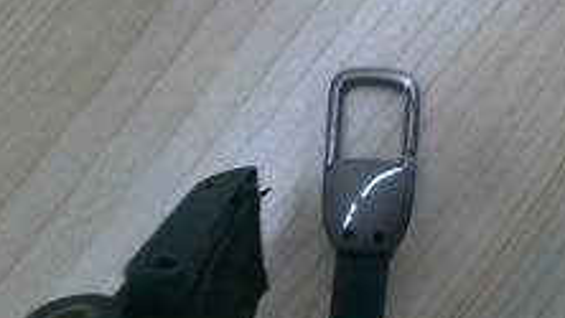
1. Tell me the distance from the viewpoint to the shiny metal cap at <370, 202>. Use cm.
11.7 cm.
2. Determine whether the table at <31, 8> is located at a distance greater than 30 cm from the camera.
No.
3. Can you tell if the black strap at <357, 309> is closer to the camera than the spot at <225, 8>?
Yes.
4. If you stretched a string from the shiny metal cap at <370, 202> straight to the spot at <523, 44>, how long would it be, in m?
Somewhere around 0.054 m.
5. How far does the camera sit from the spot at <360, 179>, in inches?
I'd say 4.7 in.
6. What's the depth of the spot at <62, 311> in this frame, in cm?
About 6.9 cm from the camera.
